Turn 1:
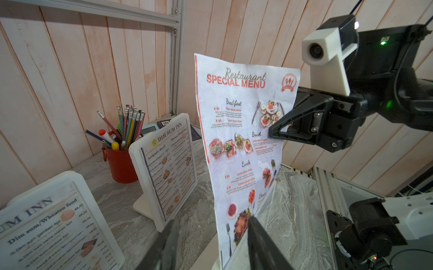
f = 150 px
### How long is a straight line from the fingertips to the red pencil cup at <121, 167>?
37.9 centimetres.

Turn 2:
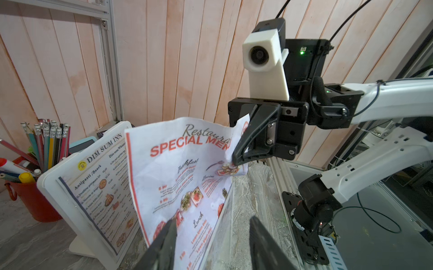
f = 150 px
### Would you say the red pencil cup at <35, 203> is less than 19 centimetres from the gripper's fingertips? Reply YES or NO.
NO.

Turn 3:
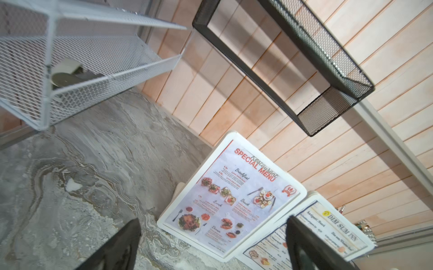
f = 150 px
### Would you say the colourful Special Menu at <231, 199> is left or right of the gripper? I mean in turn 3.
Right.

